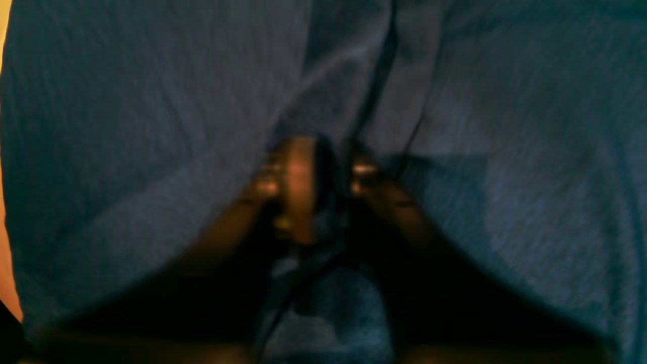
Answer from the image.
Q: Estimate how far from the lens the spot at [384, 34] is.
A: 11.8 cm from the camera.
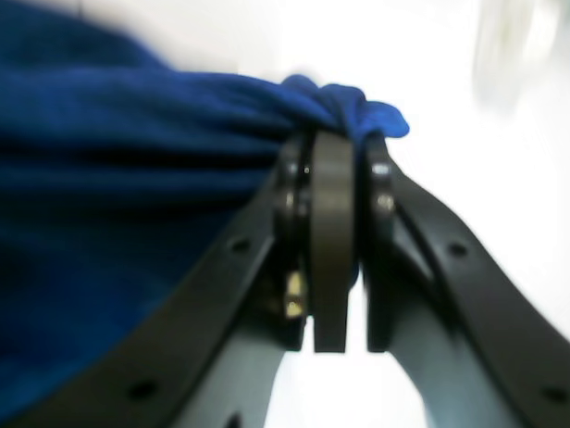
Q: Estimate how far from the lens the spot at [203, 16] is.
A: 35.6 cm from the camera.
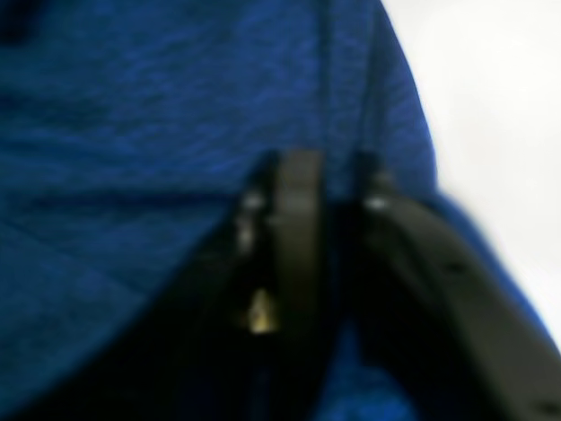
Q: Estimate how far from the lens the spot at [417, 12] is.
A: 11.4 cm from the camera.
